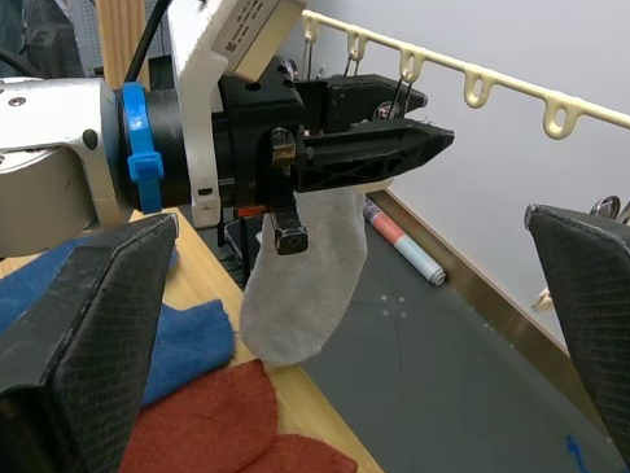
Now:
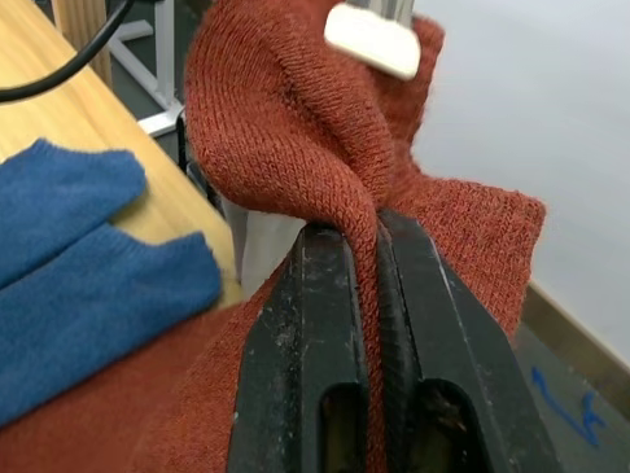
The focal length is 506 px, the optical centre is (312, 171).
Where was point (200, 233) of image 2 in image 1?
[219, 301]
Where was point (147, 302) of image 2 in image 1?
[171, 359]
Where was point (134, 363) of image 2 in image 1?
[158, 410]
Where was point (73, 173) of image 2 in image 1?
hidden
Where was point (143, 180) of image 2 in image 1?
[174, 254]
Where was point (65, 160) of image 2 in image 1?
hidden
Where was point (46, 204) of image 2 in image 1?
hidden
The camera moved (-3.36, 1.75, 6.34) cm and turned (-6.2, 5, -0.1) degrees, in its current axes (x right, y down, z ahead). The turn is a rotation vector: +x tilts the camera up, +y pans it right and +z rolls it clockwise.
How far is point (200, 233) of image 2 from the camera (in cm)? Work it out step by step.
In image 1: (219, 301)
Lens distortion: small
Corrected for the turn = (219, 301) rotated by (6.2, -5, 0.1) degrees = (175, 246)
Parallax in x = 175 - 200 = -25 px
Pixels from centre = 175 - 312 = -137 px
Depth = (focal length * move right - pixels from centre * move ahead) / parallax = (506 * (-3.36) - (-137) * 6.34) / (-25) = (-1700.16 - (-868.58)) / (-25) = -831.58 / (-25) = 33.3 cm
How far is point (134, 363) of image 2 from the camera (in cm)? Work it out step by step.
In image 1: (158, 410)
Lens distortion: small
Corrected for the turn = (158, 410) rotated by (6.2, -5, 0.1) degrees = (116, 352)
Parallax in x = 116 - 134 = -18 px
Pixels from centre = 116 - 312 = -196 px
Depth = (focal length * move right - pixels from centre * move ahead) / parallax = (506 * (-3.36) - (-196) * 6.34) / (-18) = (-1700.16 - (-1242.64)) / (-18) = -457.52 / (-18) = 25.4 cm
